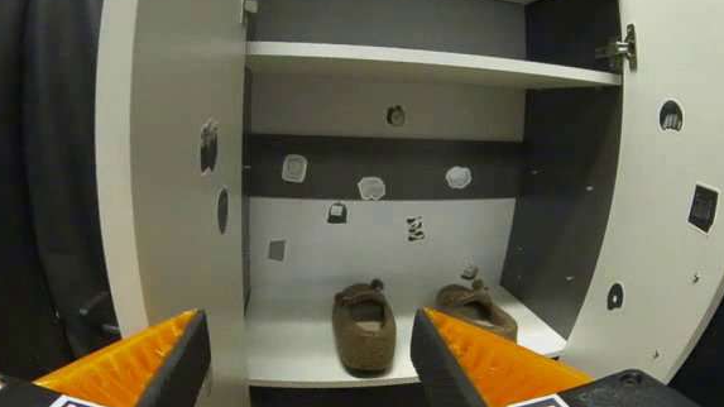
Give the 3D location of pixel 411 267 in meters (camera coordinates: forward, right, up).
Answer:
(0.756, 0.094, -0.139)

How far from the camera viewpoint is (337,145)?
67.6 centimetres

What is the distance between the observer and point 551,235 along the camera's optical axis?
624 millimetres

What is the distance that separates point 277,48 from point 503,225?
574mm

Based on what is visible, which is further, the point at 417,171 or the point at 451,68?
the point at 417,171

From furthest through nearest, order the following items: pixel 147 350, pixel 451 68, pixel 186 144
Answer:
pixel 451 68
pixel 186 144
pixel 147 350

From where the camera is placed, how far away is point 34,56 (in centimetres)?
54.7

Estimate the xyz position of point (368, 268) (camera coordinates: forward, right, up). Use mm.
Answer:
(746, 13, -138)

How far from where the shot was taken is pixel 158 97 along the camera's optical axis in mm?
151

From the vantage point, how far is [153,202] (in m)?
0.156

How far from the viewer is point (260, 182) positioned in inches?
26.75

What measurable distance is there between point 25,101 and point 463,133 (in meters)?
0.854

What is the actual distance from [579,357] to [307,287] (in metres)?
0.497

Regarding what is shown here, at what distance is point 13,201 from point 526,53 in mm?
1039

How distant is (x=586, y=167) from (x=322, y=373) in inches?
19.66

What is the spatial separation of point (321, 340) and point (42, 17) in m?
0.858

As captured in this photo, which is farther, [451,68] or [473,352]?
[451,68]

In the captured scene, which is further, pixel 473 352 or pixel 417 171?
pixel 417 171

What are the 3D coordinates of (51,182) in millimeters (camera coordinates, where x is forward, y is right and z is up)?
(630, -610, 21)

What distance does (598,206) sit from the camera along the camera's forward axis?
509 millimetres

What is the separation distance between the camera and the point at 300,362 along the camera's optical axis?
551 mm

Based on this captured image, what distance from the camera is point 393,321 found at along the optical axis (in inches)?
22.76

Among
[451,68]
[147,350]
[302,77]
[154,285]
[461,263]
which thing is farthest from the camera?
[461,263]
